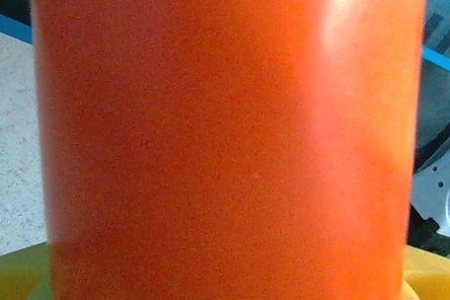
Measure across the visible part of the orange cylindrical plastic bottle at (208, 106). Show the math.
Real size ≈ 5.0 cm
Endpoints: (39, 106), (415, 106)
Apparent size = 415 - 39 = 376 px
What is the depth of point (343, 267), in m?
0.049
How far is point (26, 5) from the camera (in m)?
0.645
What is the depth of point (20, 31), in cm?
64.5
